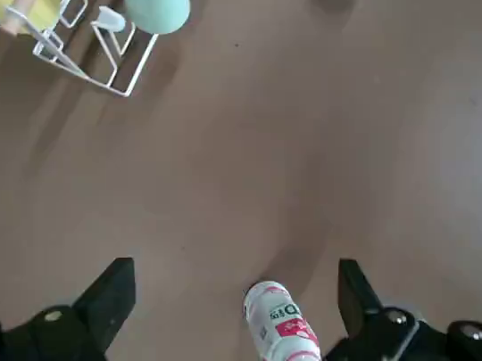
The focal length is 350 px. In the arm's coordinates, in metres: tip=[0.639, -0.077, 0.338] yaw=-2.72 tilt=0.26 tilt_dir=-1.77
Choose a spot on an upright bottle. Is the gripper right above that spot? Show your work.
Upright bottle: at (278, 324)
Spot straight below the gripper: (218, 208)
Gap right in the image ≈ 0.059 m
Gap up in the image ≈ -0.114 m
Image right, in the arm's axes = (cos(yaw), sin(yaw)) = (cos(-2.72), sin(-2.72)) = (-0.912, -0.409)
Image up, in the arm's axes = (-sin(yaw), cos(yaw)) = (0.409, -0.912)
Move = gap right * image right + gap up * image up = 0.059 * (-0.912, -0.409) + (-0.114) * (0.409, -0.912) = (-0.100, 0.080) m
Goal = tip + move = (0.639, -0.077) + (-0.100, 0.080) = (0.539, 0.003) m
Length of the move = sqrt((-0.100)^2 + 0.080^2) = 0.128 m
Lined up (within 0.02 m)? 0.128 >= 0.02, so no
